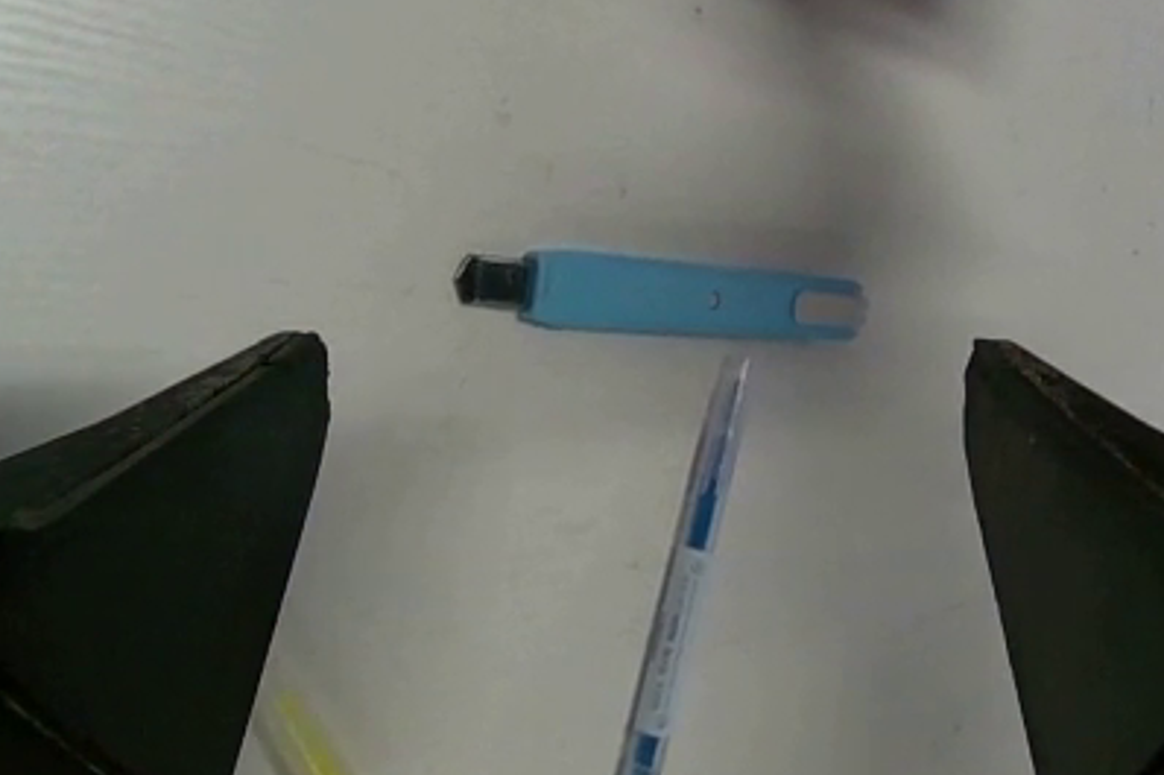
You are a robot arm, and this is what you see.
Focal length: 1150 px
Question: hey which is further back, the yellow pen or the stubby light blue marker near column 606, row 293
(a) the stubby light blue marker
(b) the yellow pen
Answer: (a)

